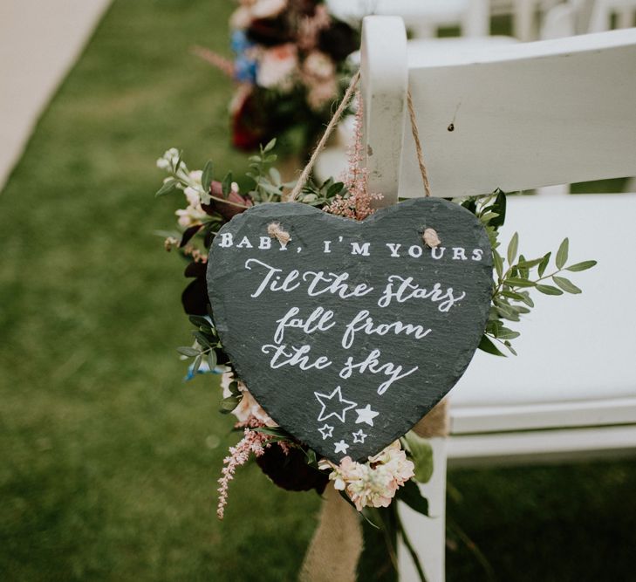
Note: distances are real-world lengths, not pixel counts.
how far away is the spot at (571, 335) from the spot at (404, 244)
Tell me briefly. Around 327 mm.
Say the depth of the slate chalkboard heart. Tell me briefly. Roughly 913 mm from the viewpoint.
What's the depth of the pink astilbe flower seen at (355, 179) in this frame? Tell me briefly. 916 mm.
What's the distance to the twine hanging string seen at (332, 126) from the camera position? Tell me briefly. Roughly 903 mm from the viewpoint.
Is the white chair back slat seen at (383, 102) more than 540 mm from where the picture was taken? (yes/no) yes
How much distance lies between the white chair back slat seen at (383, 102) and the slate chalkboard heart seen at (349, 316), point to point? Tell me briefly. About 198 mm.
Which is closer to where the photo was taken from, the spot at (571, 335) or the spot at (312, 251)? Tell me briefly. The spot at (312, 251) is nearer.
